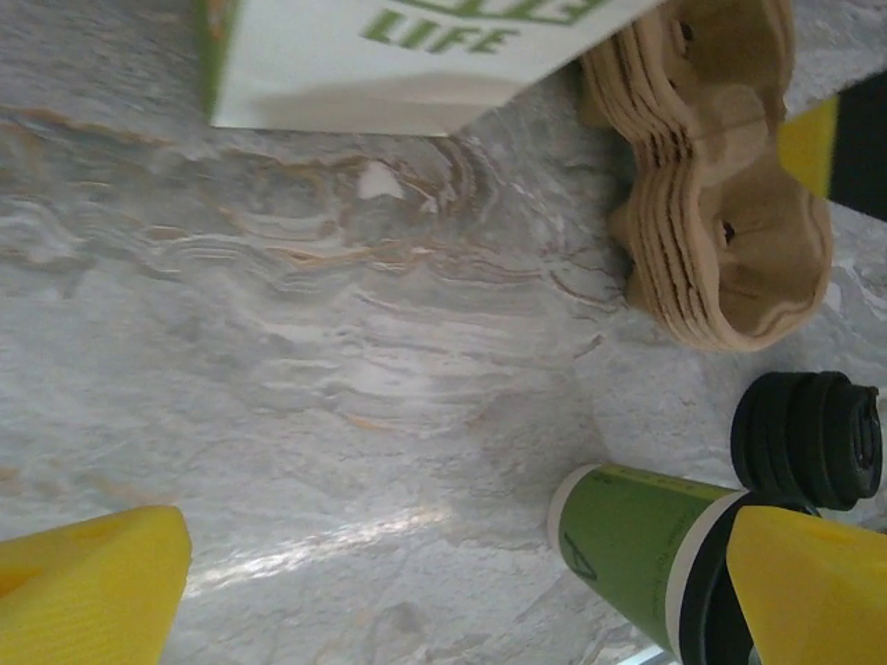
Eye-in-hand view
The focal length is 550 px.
<question>Determine whether the gripper is lined up with the white bag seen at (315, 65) to a tolerance of 38 mm. Return a boolean.</question>
<answer>False</answer>
<question>Along the gripper's axis, how far is the white bag ahead of the jaws (mm)?</question>
<answer>119 mm</answer>
